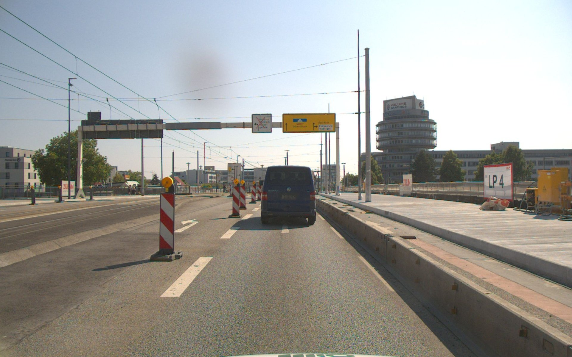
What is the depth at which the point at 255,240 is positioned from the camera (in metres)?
11.8

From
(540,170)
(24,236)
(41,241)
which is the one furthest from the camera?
(540,170)

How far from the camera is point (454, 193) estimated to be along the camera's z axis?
30.8 meters

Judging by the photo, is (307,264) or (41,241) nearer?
(307,264)

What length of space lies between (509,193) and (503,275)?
16.2 m

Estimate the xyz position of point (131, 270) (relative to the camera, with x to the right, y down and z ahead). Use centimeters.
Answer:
(-263, 150, 795)

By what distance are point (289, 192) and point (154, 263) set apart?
7.24m

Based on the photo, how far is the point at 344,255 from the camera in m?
9.60

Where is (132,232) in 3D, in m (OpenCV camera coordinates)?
(-4.39, 1.50, 13.34)

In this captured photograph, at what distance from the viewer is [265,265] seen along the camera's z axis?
8511mm

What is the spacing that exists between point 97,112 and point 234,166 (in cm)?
1659

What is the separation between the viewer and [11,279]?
7073 mm

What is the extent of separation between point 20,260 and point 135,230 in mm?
5401

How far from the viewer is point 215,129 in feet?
173

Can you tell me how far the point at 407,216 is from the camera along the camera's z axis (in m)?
18.0

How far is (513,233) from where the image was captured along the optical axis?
11.9 meters

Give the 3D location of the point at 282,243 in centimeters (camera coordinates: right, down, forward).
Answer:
(-19, 153, 1126)

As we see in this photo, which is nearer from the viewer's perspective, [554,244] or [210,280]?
[210,280]

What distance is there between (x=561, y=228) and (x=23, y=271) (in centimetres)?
1223

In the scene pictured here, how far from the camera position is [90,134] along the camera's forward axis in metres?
53.9

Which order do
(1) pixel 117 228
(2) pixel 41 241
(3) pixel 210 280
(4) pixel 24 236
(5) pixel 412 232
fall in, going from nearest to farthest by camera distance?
(3) pixel 210 280 → (2) pixel 41 241 → (4) pixel 24 236 → (1) pixel 117 228 → (5) pixel 412 232

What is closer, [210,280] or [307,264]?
[210,280]

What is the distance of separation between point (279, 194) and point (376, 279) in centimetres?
828
